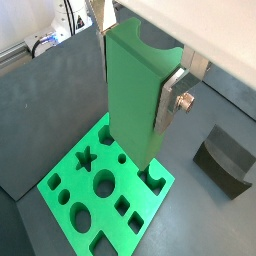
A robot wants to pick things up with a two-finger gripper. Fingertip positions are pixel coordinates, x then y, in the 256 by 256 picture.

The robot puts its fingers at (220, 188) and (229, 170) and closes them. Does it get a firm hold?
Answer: Yes

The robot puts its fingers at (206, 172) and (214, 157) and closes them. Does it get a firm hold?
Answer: Yes

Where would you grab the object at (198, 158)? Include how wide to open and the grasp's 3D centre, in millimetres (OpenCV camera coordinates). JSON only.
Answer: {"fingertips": [[231, 170], [247, 206]], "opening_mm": 67, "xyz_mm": [273, 104, 371]}

